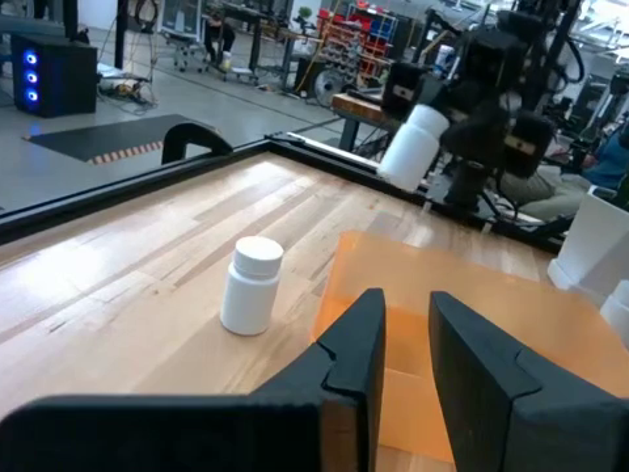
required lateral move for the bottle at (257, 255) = left
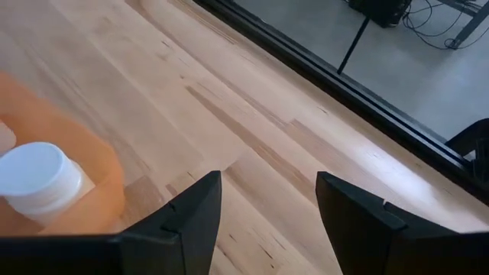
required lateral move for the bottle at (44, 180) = left
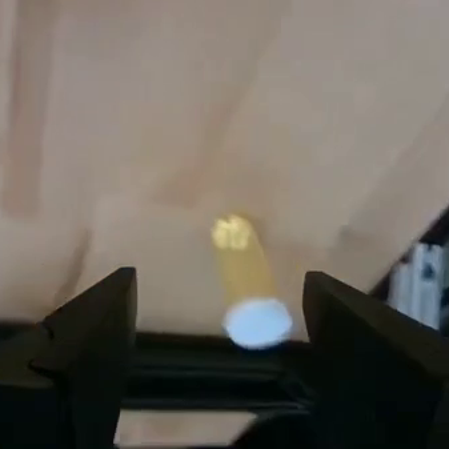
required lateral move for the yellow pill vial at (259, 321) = right
